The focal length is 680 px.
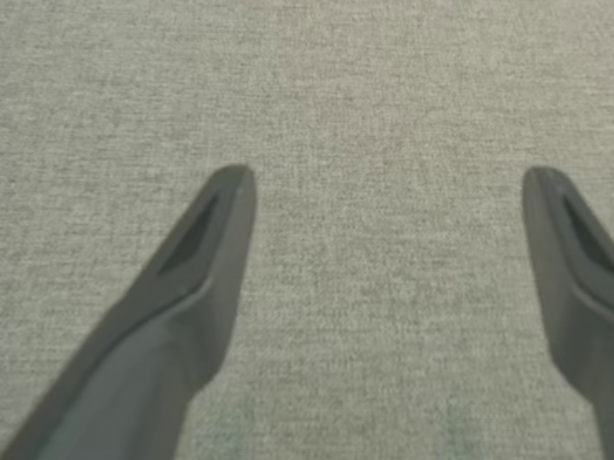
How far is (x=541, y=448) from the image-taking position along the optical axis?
0.454 ft

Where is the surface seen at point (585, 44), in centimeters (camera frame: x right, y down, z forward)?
(9.1, -6.1, 21.0)

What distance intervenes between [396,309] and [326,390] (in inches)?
0.95

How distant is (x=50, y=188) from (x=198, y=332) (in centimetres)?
10.1

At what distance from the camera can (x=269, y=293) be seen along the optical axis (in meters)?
0.157

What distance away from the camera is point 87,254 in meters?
0.162

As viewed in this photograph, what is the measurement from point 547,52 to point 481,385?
116 mm

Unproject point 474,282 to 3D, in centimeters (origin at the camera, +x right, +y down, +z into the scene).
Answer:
(3.9, 1.2, 15.9)

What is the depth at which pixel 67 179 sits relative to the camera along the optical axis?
17.4 cm

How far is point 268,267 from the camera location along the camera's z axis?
0.161m

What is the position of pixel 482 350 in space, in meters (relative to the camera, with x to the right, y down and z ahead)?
(0.039, 0.027, 0.150)

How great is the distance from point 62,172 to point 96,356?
0.109 m

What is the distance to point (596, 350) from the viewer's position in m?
0.081

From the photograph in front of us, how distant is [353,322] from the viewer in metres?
0.153

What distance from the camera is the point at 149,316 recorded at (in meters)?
0.082

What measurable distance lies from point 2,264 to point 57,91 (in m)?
0.057

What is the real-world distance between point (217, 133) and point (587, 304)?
0.123 m

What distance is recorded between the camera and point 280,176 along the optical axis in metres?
0.176
